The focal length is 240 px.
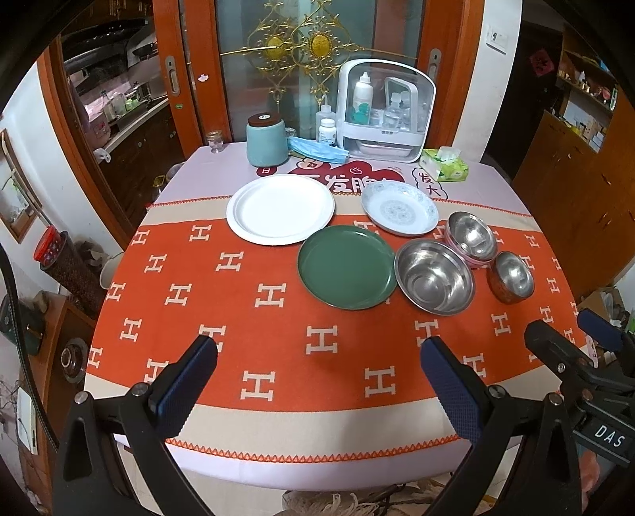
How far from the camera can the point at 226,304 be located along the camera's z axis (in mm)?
384

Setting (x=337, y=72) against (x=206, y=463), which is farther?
(x=337, y=72)

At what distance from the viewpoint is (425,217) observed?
50.2cm

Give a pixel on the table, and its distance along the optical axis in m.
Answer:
[317,436], 0.271 m

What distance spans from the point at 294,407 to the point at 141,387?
10.78 inches

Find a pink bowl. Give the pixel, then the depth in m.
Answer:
(472, 240), 0.430 m

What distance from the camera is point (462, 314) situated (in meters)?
0.378

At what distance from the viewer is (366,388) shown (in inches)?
12.27

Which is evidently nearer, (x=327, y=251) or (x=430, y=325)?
(x=430, y=325)

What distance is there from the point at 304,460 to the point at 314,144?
0.699 meters

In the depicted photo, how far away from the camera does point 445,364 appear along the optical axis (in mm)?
86

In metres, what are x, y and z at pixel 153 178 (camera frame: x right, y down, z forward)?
(-1.156, -0.646, 1.371)

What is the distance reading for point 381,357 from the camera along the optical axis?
0.339m

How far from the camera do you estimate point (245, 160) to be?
25.64 inches

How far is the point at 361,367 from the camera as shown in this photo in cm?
33.0

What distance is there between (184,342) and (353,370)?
0.873ft

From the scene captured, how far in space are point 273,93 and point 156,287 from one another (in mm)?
673

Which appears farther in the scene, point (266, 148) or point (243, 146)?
point (243, 146)

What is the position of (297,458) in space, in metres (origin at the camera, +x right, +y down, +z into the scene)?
(-0.025, 0.251, 0.251)
